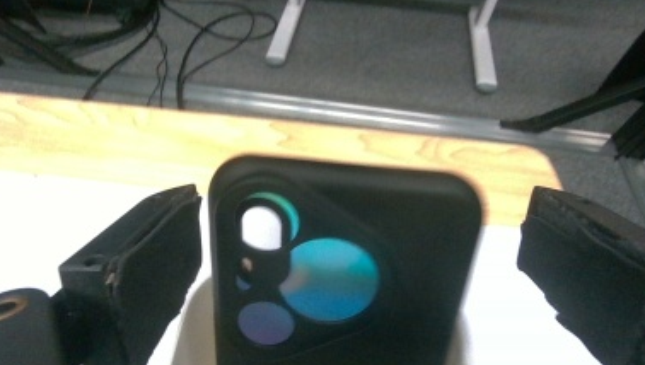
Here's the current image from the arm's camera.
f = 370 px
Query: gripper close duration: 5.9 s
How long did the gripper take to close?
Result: 5.9 seconds
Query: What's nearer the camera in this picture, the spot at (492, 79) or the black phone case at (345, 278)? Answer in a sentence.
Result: I'd say the black phone case at (345, 278).
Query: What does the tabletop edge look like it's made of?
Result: It looks like wood or a wood-grain laminate.
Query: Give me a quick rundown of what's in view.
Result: A black phone case or phone with large camera openings is held up between two dark gripper fingers, over a table with a white area and a light wood-look edge. Behind the table there's a grey floor with loose black cables, a metal strip and some pale metal legs.
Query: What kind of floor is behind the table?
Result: Grey, carpet-like floor
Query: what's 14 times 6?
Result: 14 times 6 is 84.
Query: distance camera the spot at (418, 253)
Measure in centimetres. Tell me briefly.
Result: 7.9cm.
